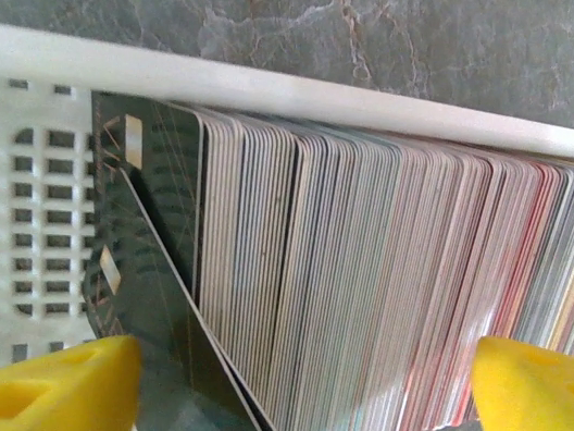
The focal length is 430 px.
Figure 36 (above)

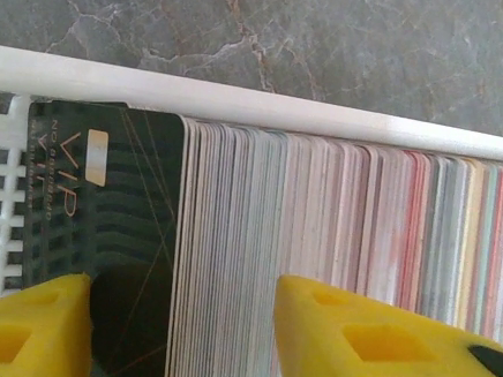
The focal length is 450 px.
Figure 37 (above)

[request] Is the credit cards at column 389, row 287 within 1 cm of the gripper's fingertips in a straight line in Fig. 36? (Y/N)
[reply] N
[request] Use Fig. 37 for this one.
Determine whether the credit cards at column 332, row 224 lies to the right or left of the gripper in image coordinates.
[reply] right
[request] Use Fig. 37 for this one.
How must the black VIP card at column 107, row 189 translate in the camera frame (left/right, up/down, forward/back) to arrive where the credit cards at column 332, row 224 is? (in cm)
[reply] right 5.3 cm; down 1.1 cm; forward 1.7 cm
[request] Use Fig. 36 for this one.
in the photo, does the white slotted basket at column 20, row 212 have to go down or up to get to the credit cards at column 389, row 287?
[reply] down
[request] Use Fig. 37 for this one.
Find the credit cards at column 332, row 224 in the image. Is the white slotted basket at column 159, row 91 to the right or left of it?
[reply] left
